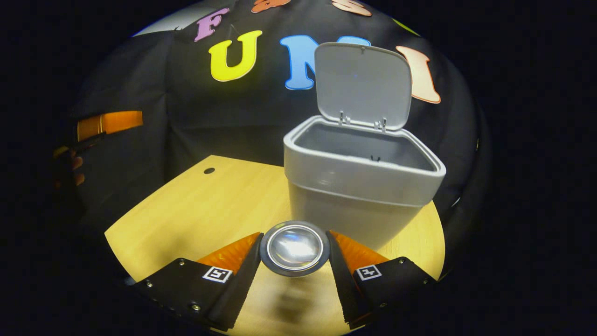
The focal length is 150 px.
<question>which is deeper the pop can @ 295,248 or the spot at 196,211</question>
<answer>The spot at 196,211.</answer>
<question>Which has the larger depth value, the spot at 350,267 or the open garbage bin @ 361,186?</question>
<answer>The open garbage bin @ 361,186.</answer>
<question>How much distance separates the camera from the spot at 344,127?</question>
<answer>~26.4 centimetres.</answer>
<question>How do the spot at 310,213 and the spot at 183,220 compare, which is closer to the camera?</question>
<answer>The spot at 310,213.</answer>
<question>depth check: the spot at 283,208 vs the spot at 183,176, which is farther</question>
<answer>The spot at 183,176.</answer>
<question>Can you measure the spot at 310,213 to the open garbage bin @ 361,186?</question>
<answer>~8.1 centimetres.</answer>
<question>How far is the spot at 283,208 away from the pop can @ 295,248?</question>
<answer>~30.0 centimetres.</answer>
